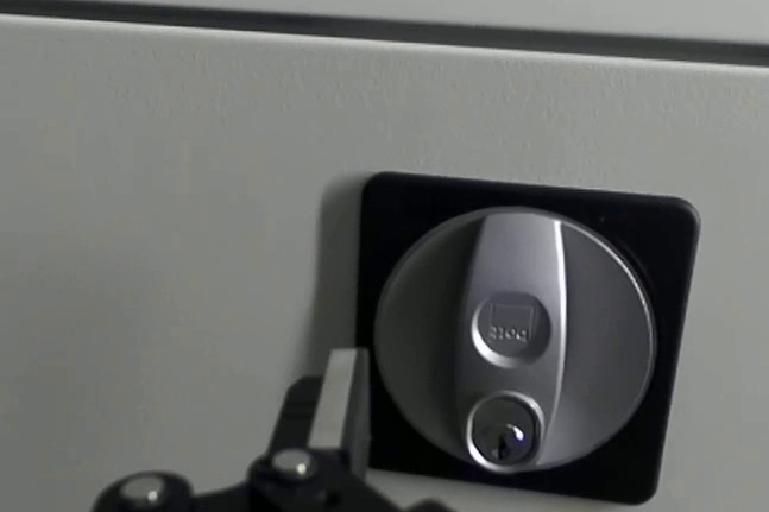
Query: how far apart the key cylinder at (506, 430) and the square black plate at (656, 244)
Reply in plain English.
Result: It's about 6.5 centimetres.
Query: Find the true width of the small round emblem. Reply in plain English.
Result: About 1.9 centimetres.
